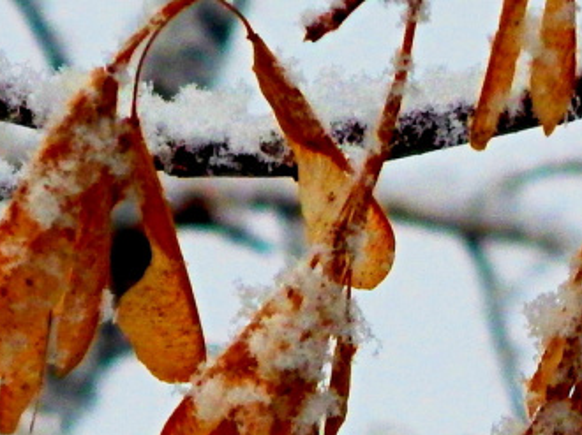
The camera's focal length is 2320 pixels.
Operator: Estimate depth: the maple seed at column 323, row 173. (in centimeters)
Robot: The depth is 24.3 centimeters.
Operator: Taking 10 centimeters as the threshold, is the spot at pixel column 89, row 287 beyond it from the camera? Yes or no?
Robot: Yes.
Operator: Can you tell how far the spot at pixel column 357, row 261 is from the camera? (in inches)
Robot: The depth is 9.4 inches.
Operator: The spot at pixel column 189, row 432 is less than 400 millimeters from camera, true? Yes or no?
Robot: Yes.
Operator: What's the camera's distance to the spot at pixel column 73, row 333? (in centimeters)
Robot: About 23.8 centimeters from the camera.
